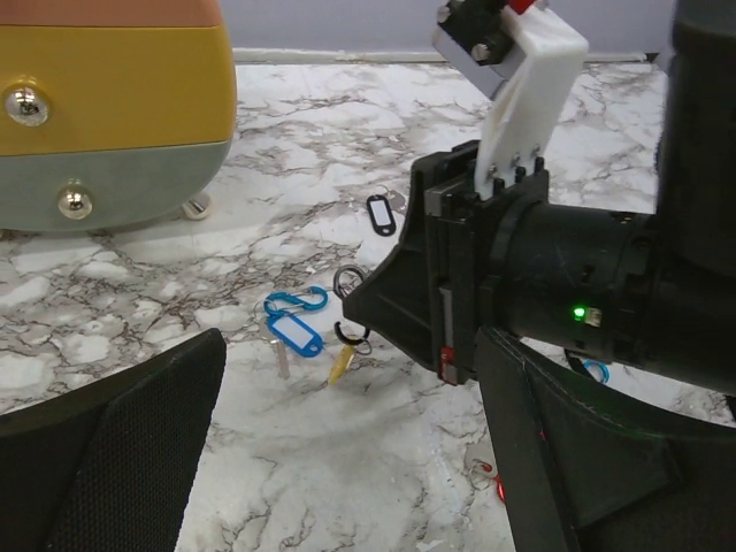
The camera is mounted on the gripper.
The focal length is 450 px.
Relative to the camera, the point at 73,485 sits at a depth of 7 cm.
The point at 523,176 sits 19 cm from the camera.
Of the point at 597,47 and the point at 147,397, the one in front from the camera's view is the point at 147,397.
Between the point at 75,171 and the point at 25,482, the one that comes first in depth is the point at 25,482.
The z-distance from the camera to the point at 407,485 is 30 cm.
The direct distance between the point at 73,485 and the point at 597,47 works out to 86 cm.
